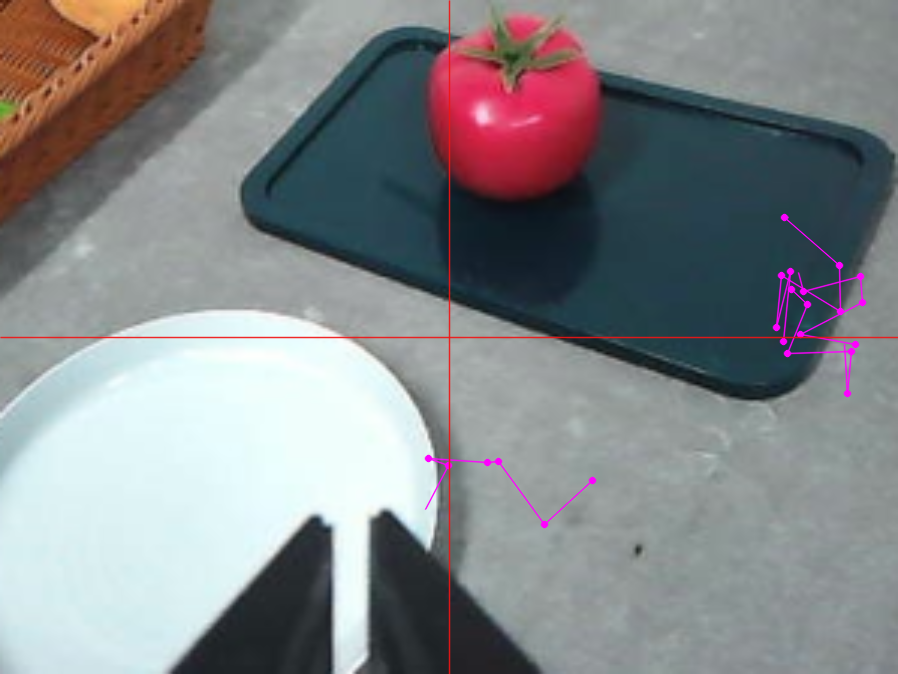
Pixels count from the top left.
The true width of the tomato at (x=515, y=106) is 7.3 centimeters.
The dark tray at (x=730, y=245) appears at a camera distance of 48.2 centimeters.
